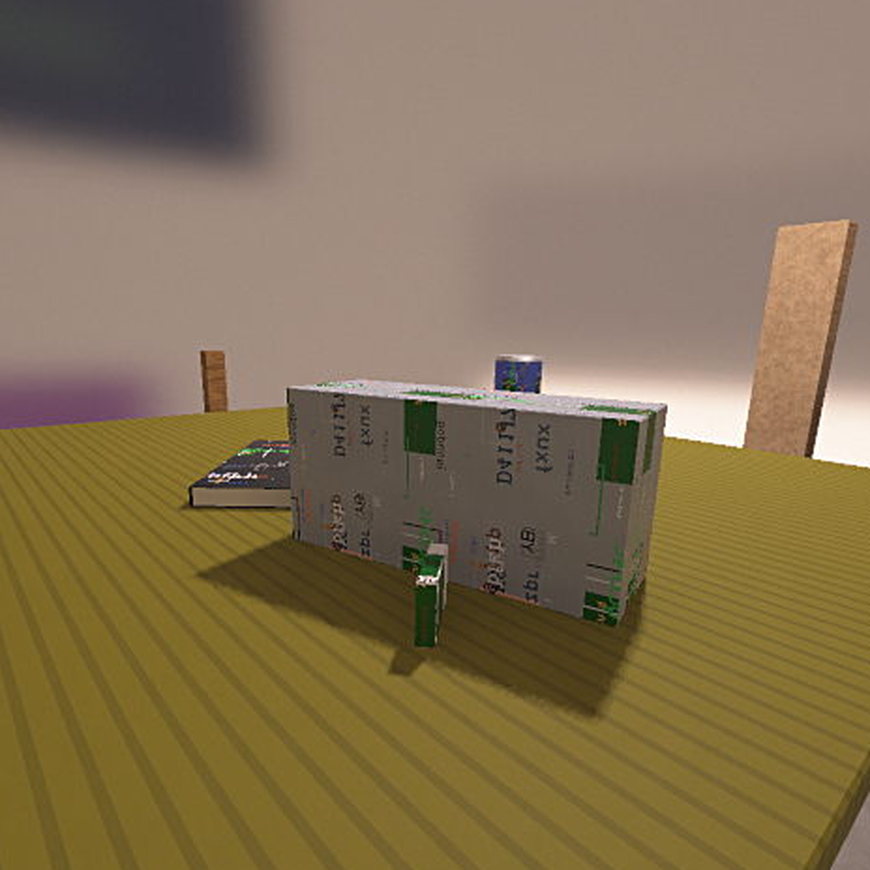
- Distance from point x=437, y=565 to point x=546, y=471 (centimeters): 8
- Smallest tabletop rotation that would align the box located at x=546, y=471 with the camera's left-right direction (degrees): 30
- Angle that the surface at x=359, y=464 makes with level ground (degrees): 90
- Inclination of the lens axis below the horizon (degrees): 11
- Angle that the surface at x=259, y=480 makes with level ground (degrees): 2
